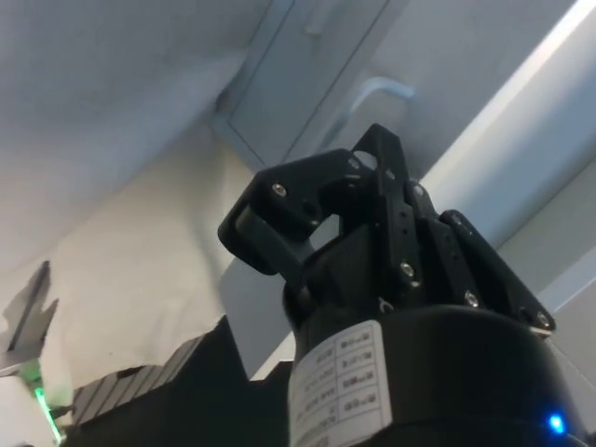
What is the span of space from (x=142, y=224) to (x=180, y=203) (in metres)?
0.049

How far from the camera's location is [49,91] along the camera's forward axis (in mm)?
420

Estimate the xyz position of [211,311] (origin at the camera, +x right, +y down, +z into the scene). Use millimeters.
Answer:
(-153, 136, 988)

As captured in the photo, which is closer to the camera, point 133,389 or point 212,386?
point 133,389

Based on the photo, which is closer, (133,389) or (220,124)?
(220,124)

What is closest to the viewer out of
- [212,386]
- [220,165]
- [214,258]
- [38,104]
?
[38,104]

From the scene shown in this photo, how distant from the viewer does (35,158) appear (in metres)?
0.459

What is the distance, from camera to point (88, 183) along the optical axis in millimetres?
505

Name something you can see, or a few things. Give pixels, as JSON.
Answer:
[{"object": "handle", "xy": [378, 84]}]

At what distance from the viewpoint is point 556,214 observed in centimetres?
40.6

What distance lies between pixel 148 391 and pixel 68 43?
0.865m

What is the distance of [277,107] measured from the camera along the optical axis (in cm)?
51.6

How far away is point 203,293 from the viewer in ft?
2.964

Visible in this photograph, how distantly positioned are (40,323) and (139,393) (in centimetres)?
49.5

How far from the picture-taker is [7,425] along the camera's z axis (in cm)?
63.2

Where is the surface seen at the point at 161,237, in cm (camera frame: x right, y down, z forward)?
(-16.7, 0.4, 68.3)

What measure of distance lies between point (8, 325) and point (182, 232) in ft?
0.708

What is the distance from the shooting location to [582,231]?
1.251 feet
